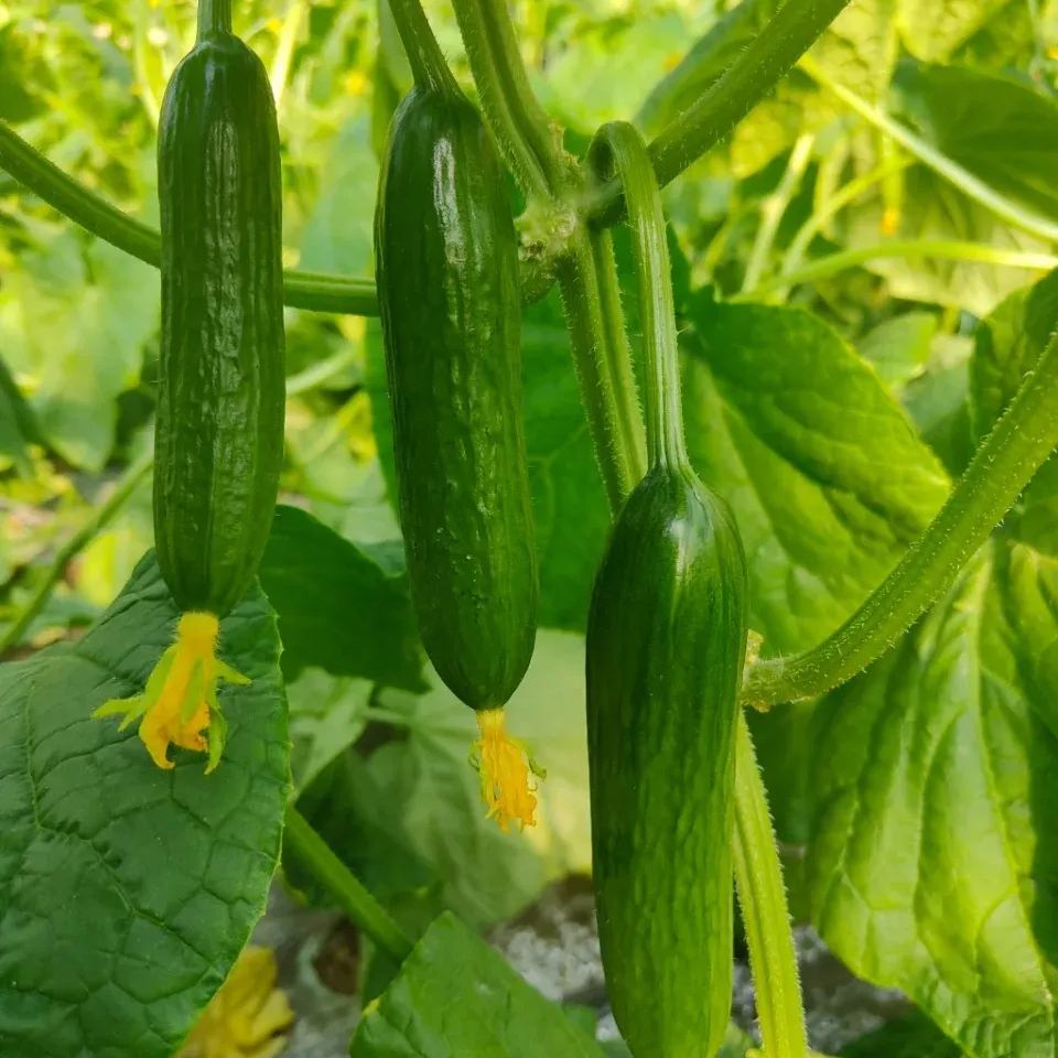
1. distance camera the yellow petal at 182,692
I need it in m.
I'd estimate 0.336 m.
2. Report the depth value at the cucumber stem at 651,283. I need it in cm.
Depth: 34.0 cm.
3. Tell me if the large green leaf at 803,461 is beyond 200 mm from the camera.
yes
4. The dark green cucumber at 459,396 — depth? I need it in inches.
It's about 13.1 in away.
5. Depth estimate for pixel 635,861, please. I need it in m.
Close to 0.336 m.
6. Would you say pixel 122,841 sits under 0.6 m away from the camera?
yes
